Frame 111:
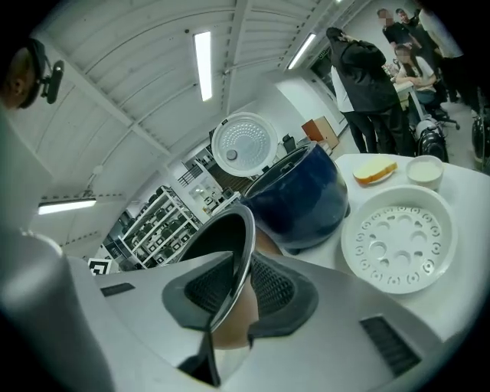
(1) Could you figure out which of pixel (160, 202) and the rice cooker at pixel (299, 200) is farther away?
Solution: pixel (160, 202)
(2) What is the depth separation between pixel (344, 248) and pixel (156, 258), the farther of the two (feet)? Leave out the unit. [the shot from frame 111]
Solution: 7.2
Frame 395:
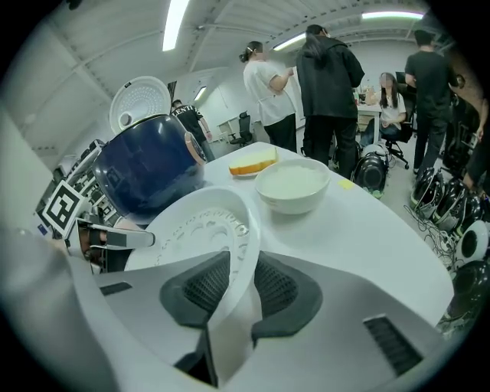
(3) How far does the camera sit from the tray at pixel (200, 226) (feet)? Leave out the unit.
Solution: 0.6
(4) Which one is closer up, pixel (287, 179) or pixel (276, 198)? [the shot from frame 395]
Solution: pixel (276, 198)
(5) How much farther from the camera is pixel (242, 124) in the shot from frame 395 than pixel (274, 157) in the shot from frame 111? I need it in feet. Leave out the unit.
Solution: 8.2
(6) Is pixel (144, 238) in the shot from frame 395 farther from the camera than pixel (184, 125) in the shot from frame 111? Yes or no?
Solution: No
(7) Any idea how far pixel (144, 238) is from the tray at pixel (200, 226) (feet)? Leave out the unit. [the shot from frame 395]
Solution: 0.3
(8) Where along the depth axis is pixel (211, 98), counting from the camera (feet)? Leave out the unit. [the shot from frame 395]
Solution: 11.8
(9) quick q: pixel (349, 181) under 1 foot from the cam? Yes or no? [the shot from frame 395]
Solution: Yes
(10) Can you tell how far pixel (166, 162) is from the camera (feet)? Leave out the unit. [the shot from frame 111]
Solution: 8.9
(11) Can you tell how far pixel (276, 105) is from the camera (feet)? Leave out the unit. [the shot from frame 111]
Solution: 9.2
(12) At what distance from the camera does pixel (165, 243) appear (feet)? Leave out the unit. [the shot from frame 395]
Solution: 0.5
